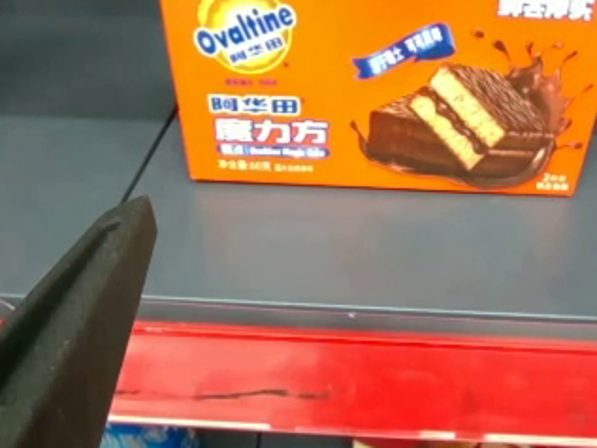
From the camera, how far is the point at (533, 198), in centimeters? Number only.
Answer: 26.1
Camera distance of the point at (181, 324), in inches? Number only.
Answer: 8.8
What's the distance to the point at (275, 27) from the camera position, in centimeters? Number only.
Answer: 22.8
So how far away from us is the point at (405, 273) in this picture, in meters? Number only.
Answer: 0.228
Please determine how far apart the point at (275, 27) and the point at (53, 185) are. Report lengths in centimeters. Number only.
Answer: 12.9
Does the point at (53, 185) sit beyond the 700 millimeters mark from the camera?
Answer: No
